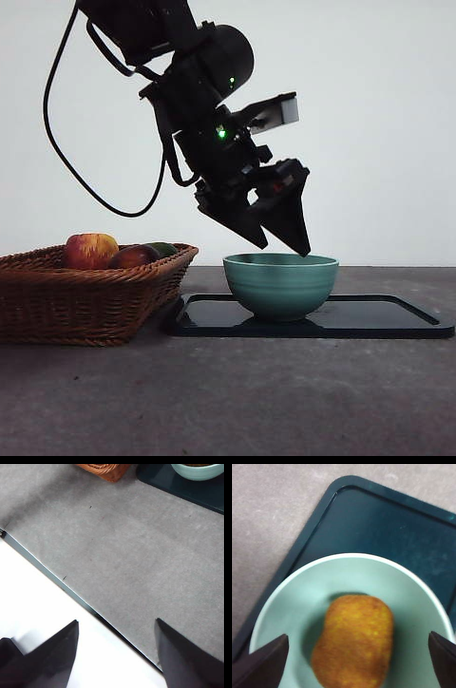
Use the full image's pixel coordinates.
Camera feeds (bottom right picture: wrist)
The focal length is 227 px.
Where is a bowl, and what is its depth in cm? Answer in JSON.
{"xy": [296, 609], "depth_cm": 17.3}
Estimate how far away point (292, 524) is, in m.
0.232
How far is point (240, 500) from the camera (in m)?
0.242
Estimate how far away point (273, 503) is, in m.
0.240
